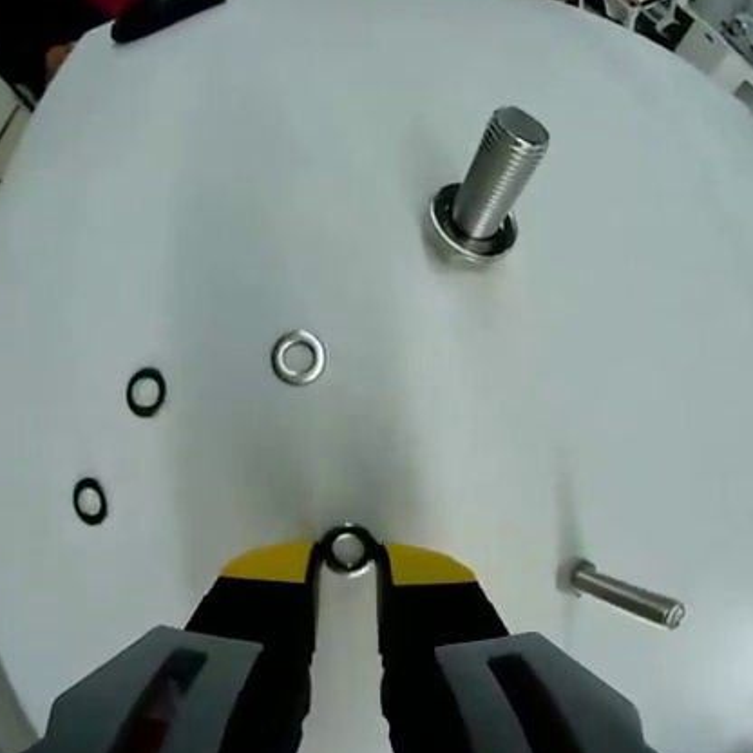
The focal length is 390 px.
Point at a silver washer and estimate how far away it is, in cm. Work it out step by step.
Location: (301, 355)
Edges: (298, 330), (298, 386)
Size in the image = 386 - 330 = 56 px
Physical size ≈ 2.1 cm
Depth = focal length × physical size / size in the image = 390 × 2.1 / 56 = 14.6 cm
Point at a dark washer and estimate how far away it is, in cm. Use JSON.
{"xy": [147, 393], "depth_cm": 13.5}
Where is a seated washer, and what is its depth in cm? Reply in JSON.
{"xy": [444, 228], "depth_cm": 13.0}
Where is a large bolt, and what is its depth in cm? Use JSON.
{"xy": [491, 180], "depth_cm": 10.1}
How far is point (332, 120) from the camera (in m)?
0.163
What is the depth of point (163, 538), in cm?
12.4
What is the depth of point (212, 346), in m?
0.139
